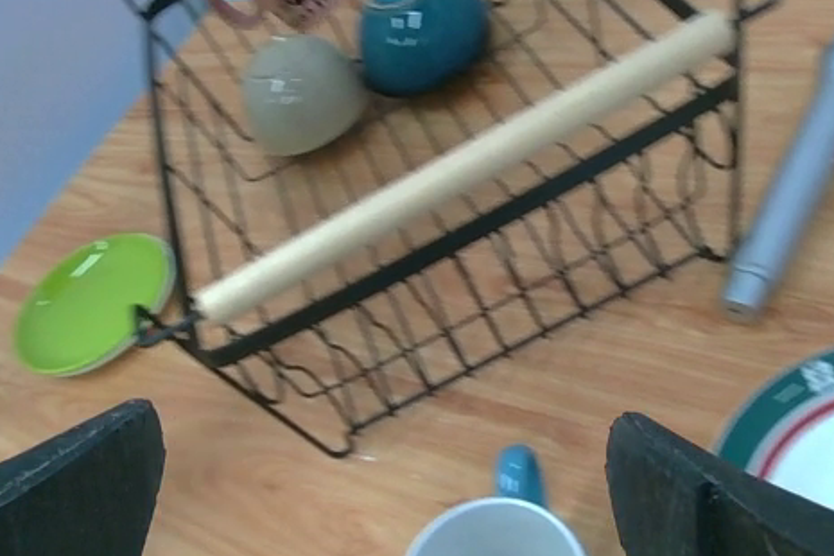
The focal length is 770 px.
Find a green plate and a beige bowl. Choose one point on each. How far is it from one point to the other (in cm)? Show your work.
Green plate: at (74, 327), depth ≈ 68.2 cm
Beige bowl: at (300, 81), depth ≈ 64.0 cm
Difference in the image plane ≈ 29.1 cm
Depth difference = 68.2 - 64.0 = 4.2 cm
Distance = √(difference in the image plane² + depth difference²) = √(29.1² + 4.2²) = 29.4 cm
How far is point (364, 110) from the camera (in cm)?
70.0
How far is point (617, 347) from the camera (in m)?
0.476
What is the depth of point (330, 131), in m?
0.661
